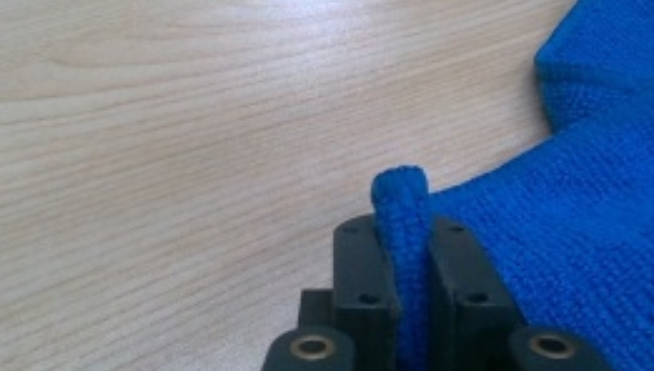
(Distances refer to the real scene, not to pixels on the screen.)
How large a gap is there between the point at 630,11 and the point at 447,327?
0.464 ft

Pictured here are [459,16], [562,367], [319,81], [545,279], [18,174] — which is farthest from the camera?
[459,16]

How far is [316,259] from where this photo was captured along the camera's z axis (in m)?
0.117

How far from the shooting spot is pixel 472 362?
74mm

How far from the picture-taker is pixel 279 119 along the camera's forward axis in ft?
0.459

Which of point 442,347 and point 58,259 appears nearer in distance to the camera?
point 442,347

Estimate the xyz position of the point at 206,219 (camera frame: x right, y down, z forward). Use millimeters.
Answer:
(-26, 8, 120)

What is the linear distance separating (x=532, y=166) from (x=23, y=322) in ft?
0.357

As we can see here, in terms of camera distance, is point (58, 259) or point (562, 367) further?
point (58, 259)

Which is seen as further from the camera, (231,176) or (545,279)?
(231,176)

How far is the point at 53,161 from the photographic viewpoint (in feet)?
0.414

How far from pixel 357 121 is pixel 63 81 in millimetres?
75

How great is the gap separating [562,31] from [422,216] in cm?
10.0

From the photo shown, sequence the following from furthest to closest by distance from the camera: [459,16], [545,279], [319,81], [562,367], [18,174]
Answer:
[459,16] → [319,81] → [18,174] → [545,279] → [562,367]

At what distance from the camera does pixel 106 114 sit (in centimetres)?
13.6

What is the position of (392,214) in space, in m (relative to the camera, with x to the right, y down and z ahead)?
(0.012, 0.005, 0.098)

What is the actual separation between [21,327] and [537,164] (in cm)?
11.1

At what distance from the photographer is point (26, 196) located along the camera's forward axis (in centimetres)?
12.0

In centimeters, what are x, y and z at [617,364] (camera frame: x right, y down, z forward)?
(4.8, 3.0, 8.6)

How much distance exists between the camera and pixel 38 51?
0.146 meters

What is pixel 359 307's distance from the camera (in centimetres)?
7.5

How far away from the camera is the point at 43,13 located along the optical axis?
0.155 m

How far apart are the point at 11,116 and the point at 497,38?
0.134 m
